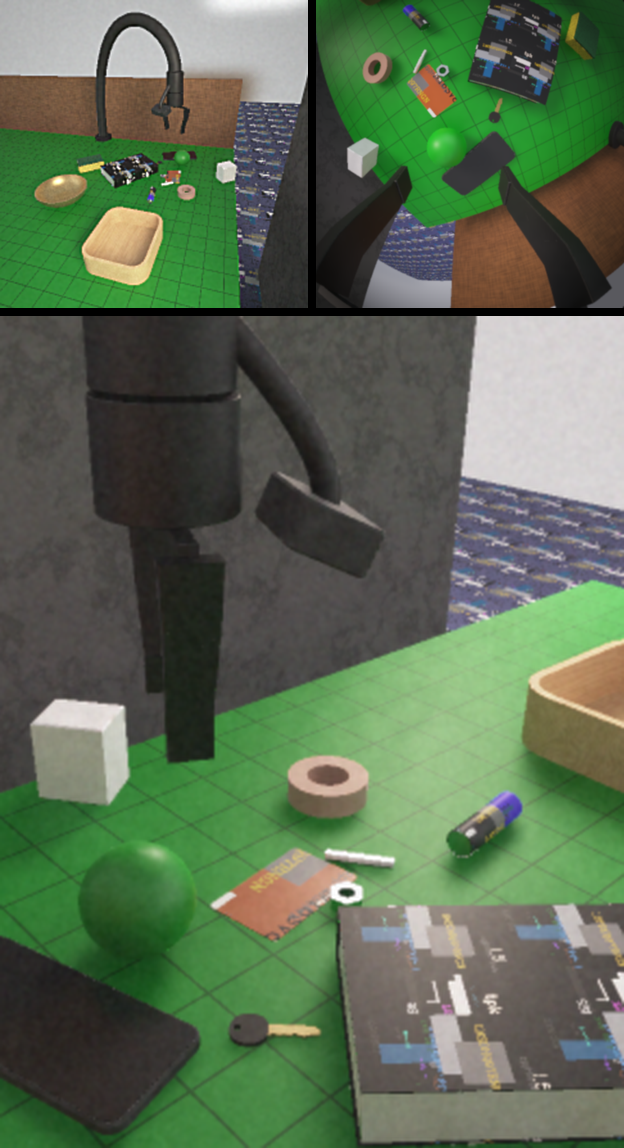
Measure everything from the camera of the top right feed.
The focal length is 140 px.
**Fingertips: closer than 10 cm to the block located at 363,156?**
nope

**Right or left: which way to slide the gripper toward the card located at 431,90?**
That's left.

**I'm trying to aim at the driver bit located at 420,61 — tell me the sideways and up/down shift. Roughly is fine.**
7 cm to the left and 13 cm up.

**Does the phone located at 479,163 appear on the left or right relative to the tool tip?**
Hmm, right.

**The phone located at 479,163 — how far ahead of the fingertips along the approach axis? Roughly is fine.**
The phone located at 479,163 is 15 cm ahead.

